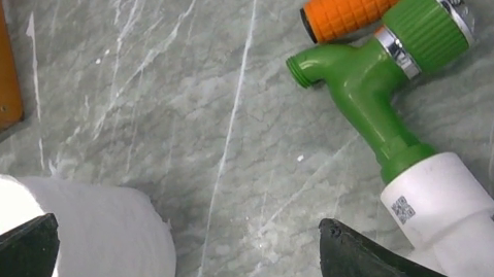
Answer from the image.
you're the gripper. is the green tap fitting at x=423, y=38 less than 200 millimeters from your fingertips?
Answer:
Yep.
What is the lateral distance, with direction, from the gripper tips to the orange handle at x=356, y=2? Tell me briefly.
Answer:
Close to 84 millimeters to the right.
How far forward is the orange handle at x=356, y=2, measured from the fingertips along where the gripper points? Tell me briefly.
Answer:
Around 132 millimeters to go.
